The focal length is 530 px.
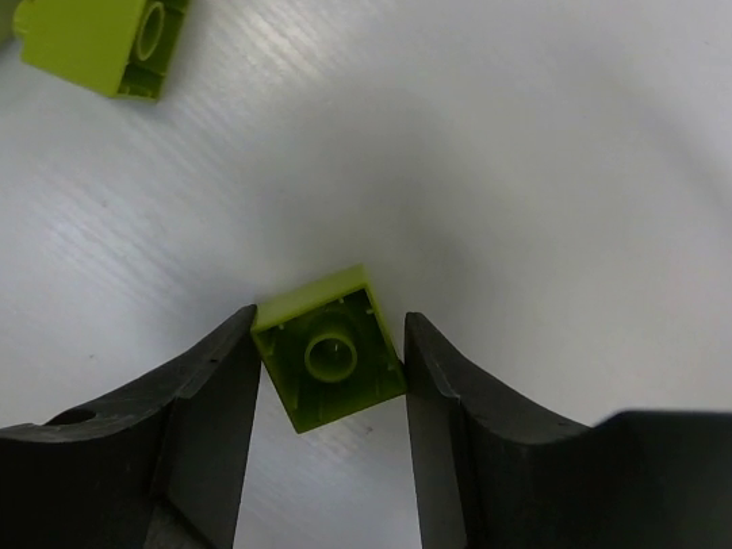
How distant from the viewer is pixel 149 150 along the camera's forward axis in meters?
0.14

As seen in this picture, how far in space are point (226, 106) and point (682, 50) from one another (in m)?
0.12

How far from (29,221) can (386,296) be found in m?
0.10

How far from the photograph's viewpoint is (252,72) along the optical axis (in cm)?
13.2

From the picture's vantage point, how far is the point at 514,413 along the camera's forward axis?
0.259 ft

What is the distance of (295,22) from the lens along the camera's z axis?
130mm

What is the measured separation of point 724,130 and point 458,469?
134mm

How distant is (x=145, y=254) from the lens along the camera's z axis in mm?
143

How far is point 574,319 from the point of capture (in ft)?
0.53

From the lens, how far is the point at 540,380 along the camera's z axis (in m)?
0.17

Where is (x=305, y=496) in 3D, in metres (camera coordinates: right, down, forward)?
(-0.019, 0.070, 0.169)

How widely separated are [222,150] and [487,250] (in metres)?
0.08

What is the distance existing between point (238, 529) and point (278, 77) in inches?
5.44

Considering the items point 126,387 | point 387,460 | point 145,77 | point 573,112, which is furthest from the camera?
point 387,460

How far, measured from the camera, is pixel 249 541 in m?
0.17

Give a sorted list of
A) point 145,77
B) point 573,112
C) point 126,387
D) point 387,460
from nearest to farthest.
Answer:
point 126,387 < point 145,77 < point 573,112 < point 387,460

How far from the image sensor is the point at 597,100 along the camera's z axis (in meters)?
0.14

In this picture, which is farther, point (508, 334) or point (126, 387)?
point (508, 334)

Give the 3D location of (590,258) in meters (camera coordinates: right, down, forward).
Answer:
(0.065, -0.005, 0.156)

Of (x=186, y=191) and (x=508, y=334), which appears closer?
(x=186, y=191)

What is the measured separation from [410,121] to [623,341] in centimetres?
9.4

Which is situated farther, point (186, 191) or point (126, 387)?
point (186, 191)

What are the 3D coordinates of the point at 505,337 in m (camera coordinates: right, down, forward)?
(0.041, 0.019, 0.160)
